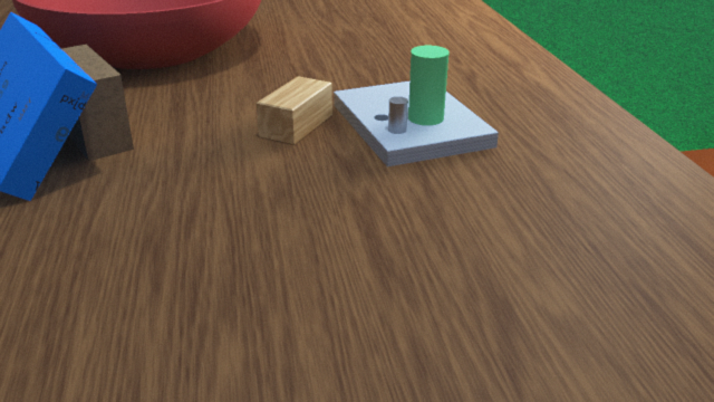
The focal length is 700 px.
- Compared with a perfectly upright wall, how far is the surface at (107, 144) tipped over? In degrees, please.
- 0°
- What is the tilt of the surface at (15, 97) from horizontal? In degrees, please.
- 50°
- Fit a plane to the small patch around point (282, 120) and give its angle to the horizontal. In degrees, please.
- 90°
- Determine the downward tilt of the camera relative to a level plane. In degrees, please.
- 31°
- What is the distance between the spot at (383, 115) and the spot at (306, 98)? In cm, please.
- 6.3 cm
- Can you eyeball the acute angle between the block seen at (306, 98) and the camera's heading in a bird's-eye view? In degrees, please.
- 26°
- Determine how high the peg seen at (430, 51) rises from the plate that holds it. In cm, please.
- 5.4 cm
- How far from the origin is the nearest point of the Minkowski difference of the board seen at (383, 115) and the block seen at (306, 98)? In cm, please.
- 0.8 cm
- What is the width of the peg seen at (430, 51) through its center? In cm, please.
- 2.8 cm
